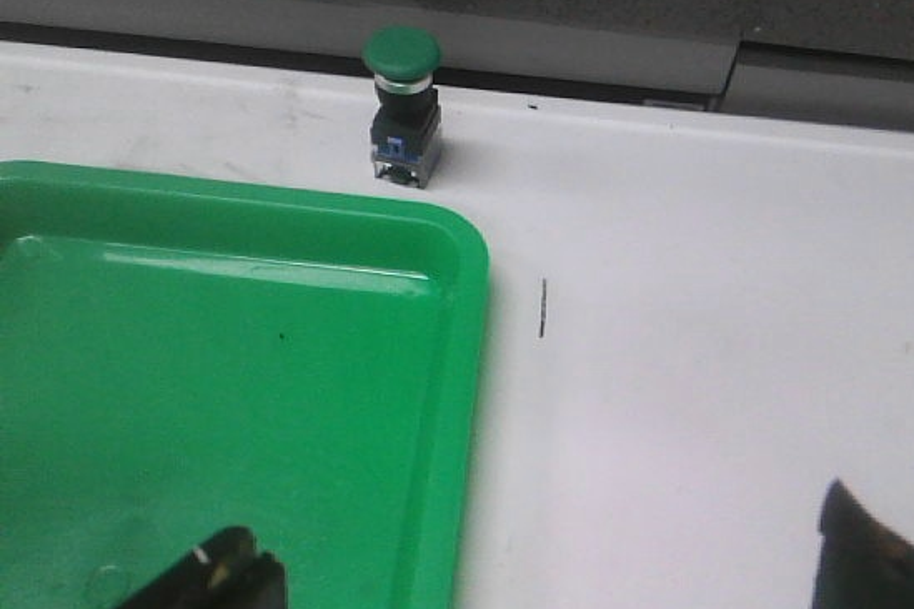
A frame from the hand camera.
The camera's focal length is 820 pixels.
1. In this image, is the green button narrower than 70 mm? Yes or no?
Yes
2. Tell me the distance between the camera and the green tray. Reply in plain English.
Depth: 379 mm.
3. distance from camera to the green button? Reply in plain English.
Looks like 405 mm.
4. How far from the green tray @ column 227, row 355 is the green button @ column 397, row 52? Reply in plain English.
Around 168 mm, point to point.
